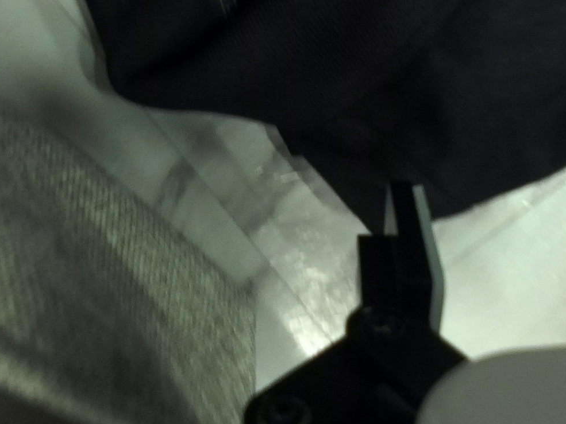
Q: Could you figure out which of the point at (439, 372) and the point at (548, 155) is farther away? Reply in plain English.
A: The point at (548, 155), it's more distant.
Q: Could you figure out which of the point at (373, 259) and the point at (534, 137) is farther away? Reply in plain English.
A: The point at (534, 137), it's more distant.
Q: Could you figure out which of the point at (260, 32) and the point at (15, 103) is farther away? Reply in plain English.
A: The point at (15, 103), it's more distant.
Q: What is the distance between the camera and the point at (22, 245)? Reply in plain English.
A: Depth: 0.161 m.
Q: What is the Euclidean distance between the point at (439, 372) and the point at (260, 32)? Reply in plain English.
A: 0.125 m
